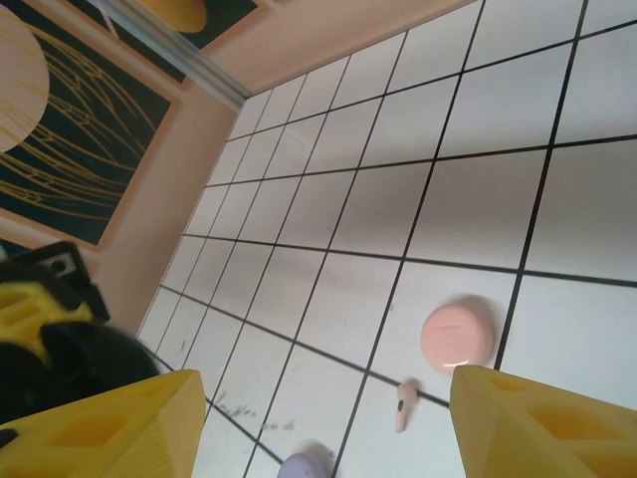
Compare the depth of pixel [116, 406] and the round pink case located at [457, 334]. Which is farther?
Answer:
round pink case located at [457, 334]
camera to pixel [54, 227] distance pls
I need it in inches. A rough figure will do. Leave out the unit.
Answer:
26
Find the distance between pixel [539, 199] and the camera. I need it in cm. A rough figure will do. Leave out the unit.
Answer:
28
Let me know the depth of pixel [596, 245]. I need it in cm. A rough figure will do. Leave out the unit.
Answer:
24
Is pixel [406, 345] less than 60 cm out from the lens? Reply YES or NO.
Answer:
YES
